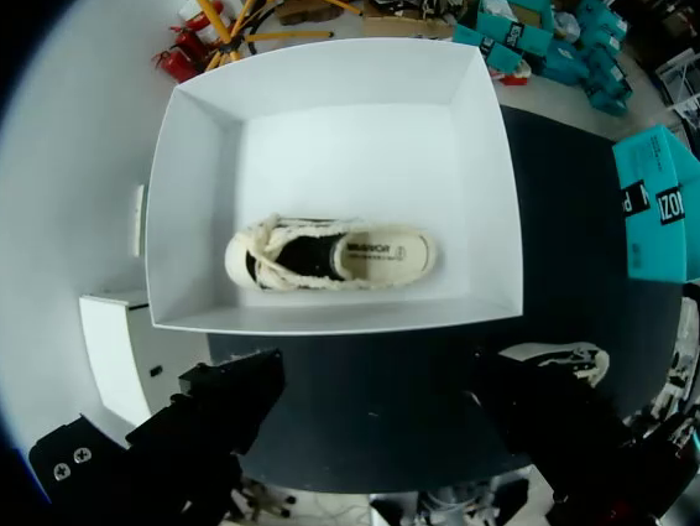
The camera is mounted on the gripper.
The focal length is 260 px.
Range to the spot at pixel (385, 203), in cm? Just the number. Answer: 33.8
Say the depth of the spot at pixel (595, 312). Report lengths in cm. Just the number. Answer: 30.7
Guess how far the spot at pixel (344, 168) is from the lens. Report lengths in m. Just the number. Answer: 0.342
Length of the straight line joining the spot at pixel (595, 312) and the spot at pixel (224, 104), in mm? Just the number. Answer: 702
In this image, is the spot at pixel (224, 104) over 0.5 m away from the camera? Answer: No
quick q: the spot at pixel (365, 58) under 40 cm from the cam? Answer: Yes
